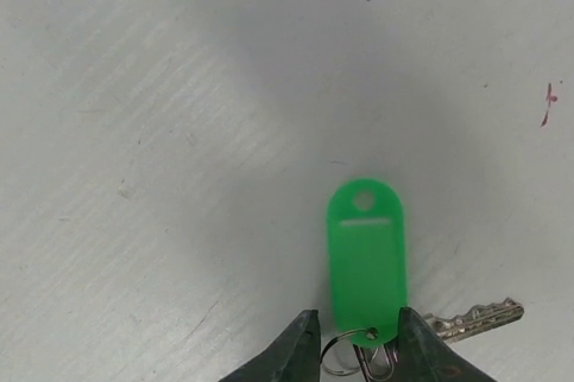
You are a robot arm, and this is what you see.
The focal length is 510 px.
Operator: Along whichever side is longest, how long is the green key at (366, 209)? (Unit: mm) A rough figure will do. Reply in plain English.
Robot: A ruler laid along the green key at (366, 209) would read about 49 millimeters.
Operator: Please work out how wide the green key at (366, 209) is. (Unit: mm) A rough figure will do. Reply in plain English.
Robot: Edge to edge, the green key at (366, 209) spans 22 millimeters.
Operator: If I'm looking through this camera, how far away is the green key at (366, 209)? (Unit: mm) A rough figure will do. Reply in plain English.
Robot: From the lens, the green key at (366, 209) is about 145 millimeters away.
